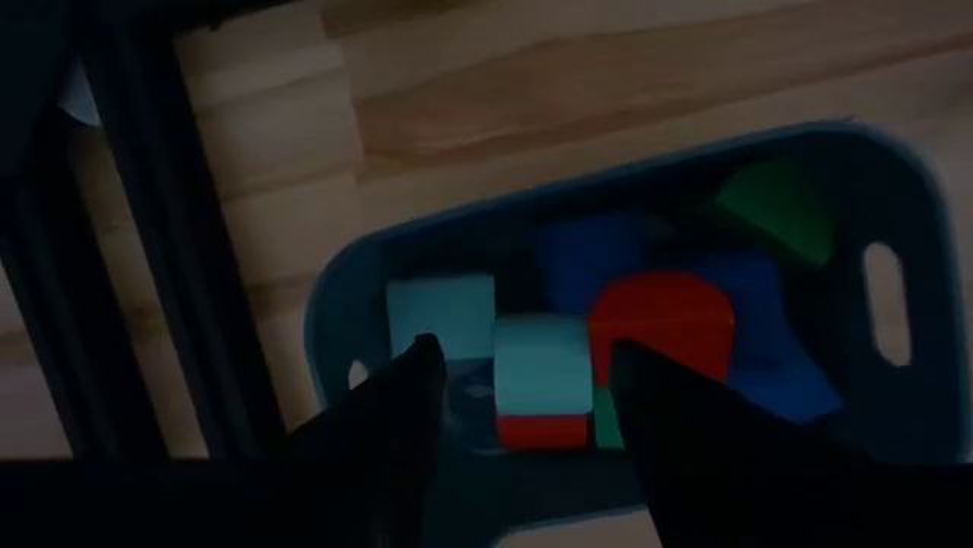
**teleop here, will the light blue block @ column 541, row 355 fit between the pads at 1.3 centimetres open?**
no

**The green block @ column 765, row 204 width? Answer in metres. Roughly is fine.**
Close to 0.02 metres.

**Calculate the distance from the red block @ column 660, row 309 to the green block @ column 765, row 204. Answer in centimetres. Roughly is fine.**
Just about 4 centimetres.

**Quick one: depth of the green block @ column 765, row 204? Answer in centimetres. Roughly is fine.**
Depth: 13 centimetres.

